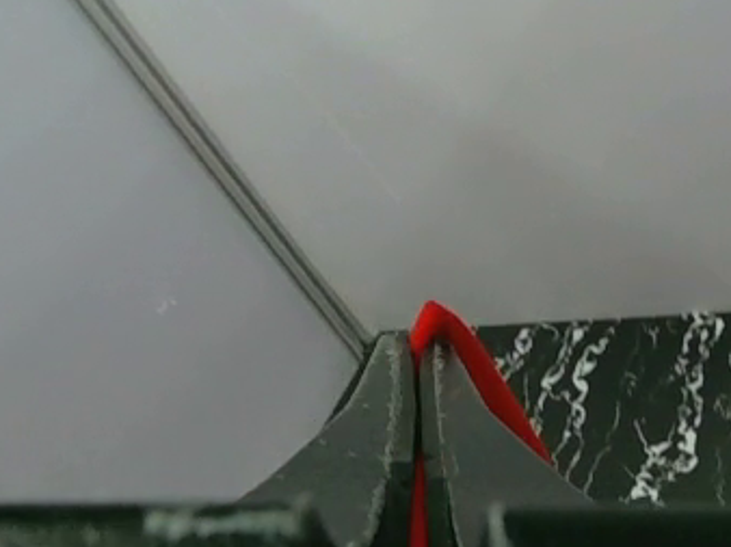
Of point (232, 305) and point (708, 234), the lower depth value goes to point (708, 234).
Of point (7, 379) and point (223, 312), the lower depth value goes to point (7, 379).
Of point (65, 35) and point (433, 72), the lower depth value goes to point (433, 72).
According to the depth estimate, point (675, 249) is 901 mm from the camera.
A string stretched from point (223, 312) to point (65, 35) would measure 392 mm.
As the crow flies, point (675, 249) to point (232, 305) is 575 mm.
